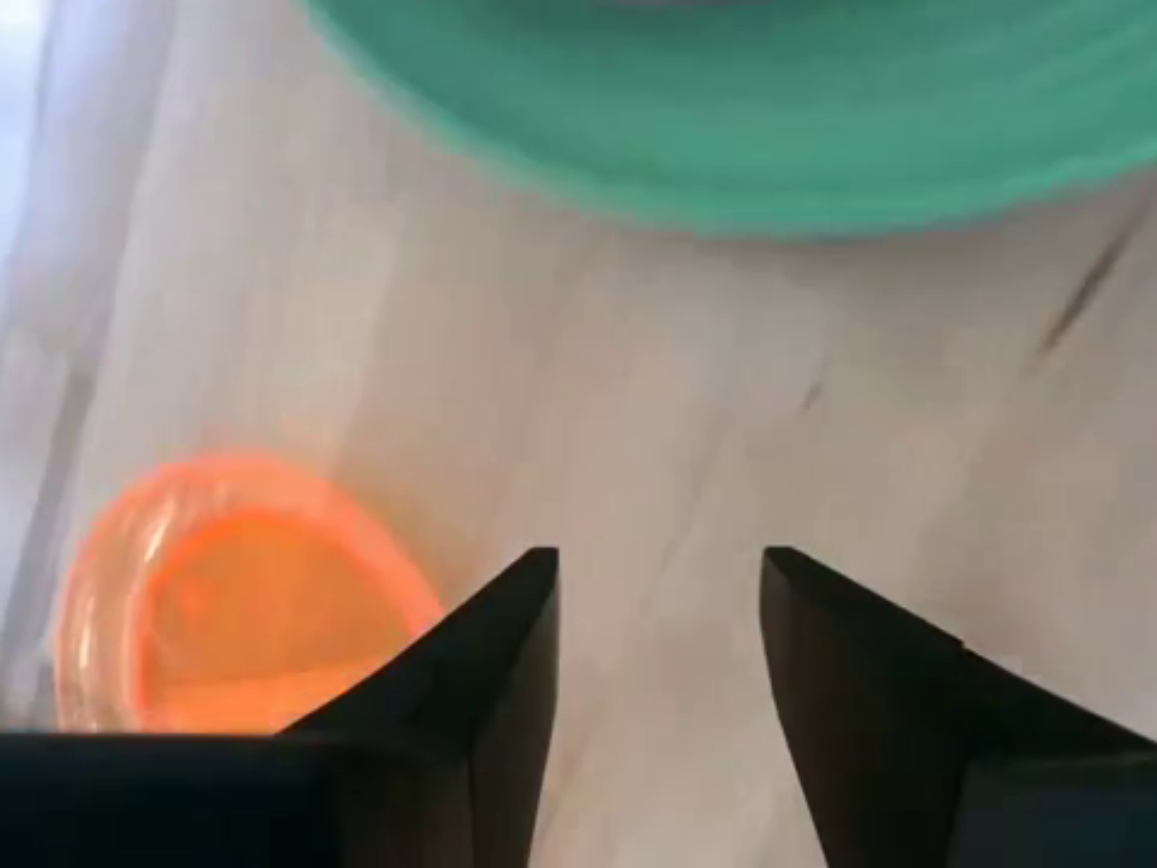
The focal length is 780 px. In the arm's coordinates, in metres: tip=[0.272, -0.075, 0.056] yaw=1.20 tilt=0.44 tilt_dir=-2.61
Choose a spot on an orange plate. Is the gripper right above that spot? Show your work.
Orange plate: at (232, 591)
Spot straight below the gripper: (744, 500)
Error right in the image ≈ -0.154 m
Error up in the image ≈ -0.036 m
Image right, in the arm's axes = (cos(yaw), sin(yaw)) = (cos(1.20), sin(1.20)) = (0.362, 0.932)
Image up, in the arm's axes = (-sin(yaw), cos(yaw)) = (-0.932, 0.362)
Move = error right * image right + error up * image up = -0.154 * (0.362, 0.932) + (-0.036) * (-0.932, 0.362) = (-0.022, -0.157) m
New position = tip + move = (0.272, -0.075) + (-0.022, -0.157) = (0.250, -0.232) m
Length of the move = sqrt((-0.022)^2 + (-0.157)^2) = 0.159 m
Lined up (within 0.02 m)? 0.159 >= 0.02, so no
